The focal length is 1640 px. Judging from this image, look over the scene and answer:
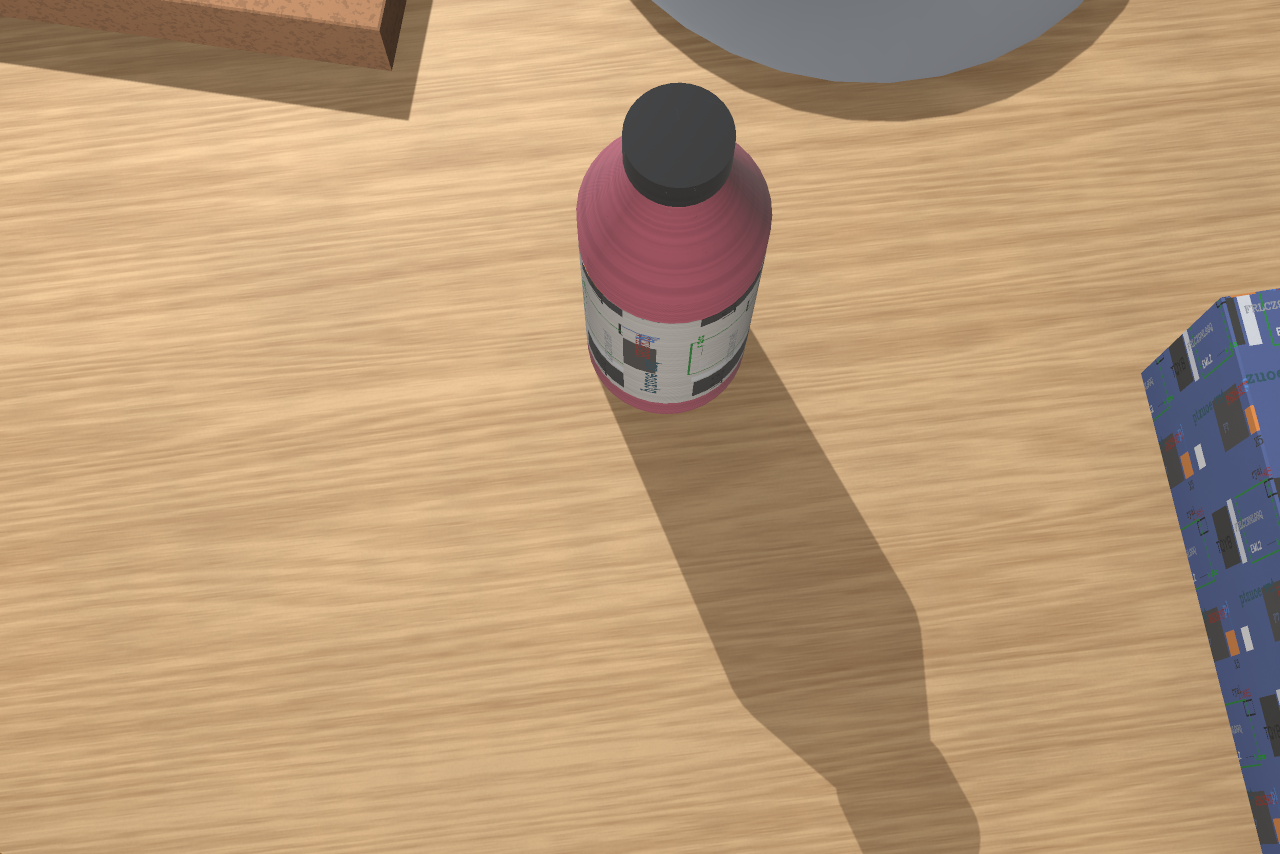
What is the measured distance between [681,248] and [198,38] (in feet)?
0.864

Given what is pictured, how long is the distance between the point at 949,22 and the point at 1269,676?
0.265 meters

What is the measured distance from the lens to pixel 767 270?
1.989 ft

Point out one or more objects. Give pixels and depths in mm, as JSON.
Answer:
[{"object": "bottle", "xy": [671, 251], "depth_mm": 458}]

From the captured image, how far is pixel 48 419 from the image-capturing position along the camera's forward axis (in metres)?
0.591

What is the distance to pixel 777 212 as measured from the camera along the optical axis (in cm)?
61.2

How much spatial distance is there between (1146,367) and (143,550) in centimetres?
36.6

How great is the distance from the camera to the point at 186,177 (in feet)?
2.017

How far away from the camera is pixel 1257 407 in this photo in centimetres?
50.5

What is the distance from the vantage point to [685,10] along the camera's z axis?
61.8 cm

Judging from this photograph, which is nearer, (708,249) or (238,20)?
(708,249)

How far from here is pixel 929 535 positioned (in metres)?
0.581

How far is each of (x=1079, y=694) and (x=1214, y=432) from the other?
0.336 feet

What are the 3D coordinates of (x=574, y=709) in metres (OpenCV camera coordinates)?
(-0.023, 0.097, 0.566)

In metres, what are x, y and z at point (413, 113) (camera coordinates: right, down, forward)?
(-0.086, -0.119, 0.622)

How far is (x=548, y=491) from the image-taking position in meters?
0.585
